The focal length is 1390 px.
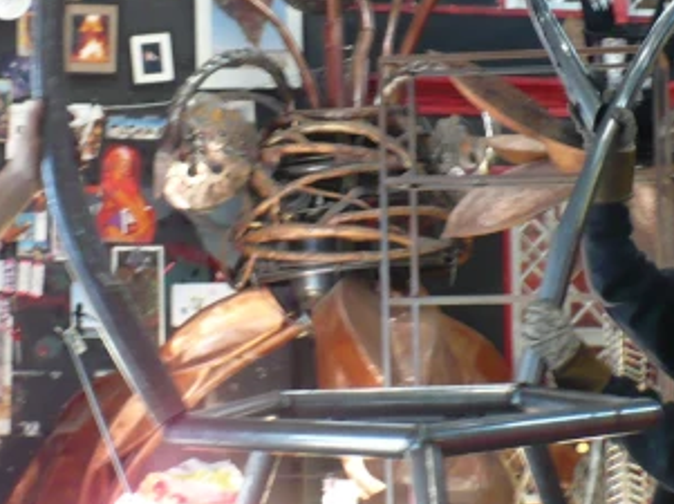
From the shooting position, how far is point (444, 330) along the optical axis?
640 centimetres

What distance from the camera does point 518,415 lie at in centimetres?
159

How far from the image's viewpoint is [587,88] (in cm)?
191

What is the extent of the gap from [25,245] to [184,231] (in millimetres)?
820

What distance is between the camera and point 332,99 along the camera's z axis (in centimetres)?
679

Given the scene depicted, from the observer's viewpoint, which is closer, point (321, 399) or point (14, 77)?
point (321, 399)

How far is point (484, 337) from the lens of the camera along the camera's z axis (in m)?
7.17

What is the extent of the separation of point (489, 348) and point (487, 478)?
0.84 m

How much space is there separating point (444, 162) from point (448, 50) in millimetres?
1633

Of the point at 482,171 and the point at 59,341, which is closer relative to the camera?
the point at 482,171

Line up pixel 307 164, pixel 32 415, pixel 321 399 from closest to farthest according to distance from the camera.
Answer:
pixel 321 399
pixel 307 164
pixel 32 415

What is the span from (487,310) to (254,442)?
6.19m

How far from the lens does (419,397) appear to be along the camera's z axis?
6.33 ft

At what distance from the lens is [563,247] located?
6.10 feet

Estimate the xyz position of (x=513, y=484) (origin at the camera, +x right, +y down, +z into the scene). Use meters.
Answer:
(0.77, 1.02, 6.04)

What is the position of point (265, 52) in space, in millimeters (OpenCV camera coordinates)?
(-359, -1003, 7015)

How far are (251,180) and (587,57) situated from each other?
183 cm

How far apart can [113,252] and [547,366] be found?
210 inches

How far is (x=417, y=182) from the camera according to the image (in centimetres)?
454

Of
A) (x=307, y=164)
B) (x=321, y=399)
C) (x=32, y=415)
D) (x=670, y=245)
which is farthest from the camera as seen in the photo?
(x=32, y=415)

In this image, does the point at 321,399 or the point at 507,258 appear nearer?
the point at 321,399

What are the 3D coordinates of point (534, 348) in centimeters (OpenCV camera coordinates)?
(30, 14, 207)

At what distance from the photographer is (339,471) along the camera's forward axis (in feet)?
22.3
